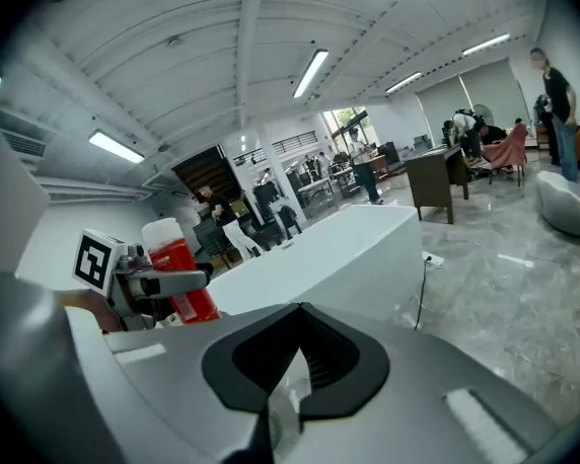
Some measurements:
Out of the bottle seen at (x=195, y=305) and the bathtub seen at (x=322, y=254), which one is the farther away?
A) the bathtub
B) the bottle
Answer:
A
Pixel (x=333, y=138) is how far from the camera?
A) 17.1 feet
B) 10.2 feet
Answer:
A
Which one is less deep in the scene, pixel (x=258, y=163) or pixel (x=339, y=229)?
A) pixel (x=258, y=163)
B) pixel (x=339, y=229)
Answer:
B
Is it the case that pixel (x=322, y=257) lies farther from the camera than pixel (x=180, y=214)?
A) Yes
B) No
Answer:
B
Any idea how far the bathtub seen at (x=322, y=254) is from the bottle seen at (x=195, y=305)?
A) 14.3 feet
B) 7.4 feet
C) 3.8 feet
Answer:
C
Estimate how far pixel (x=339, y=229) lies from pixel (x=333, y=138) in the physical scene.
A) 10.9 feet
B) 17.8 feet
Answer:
B
